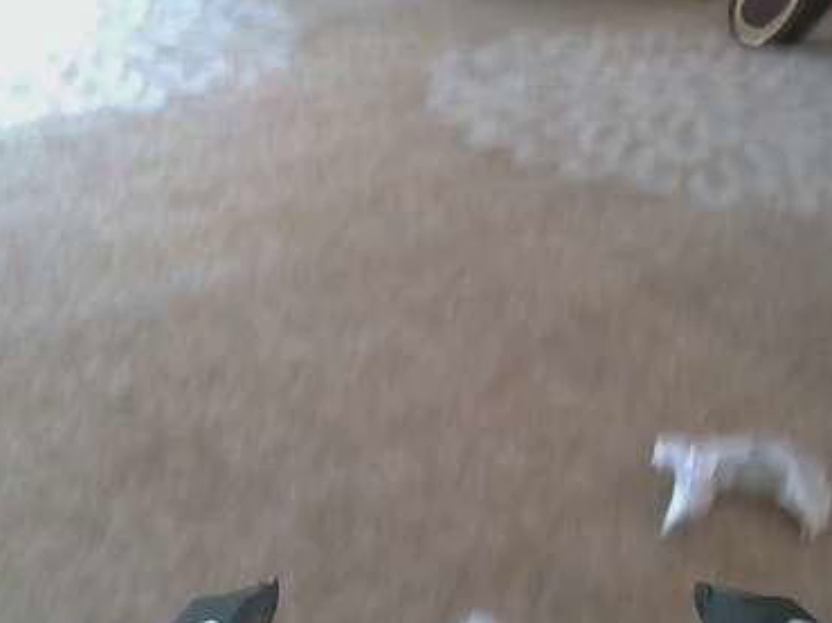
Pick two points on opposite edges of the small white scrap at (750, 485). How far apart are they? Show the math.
Real span ≈ 6.2 cm
Endpoints: (672, 483), (829, 488)
Apparent span = √((829 - 672)² + (488 - 483)²) = 157 px
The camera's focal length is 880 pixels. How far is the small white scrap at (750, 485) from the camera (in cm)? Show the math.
Distance from the camera = focal length × real span / apparent span = 880 × 6.2 / 157 = 34.8 cm
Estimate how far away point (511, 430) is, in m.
0.388
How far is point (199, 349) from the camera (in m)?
0.432
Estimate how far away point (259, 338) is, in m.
0.441
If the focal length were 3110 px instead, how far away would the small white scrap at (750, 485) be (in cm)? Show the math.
Distance from the camera = focal length × real span / apparent span = 3110 × 6.2 / 157 = 122.8 cm
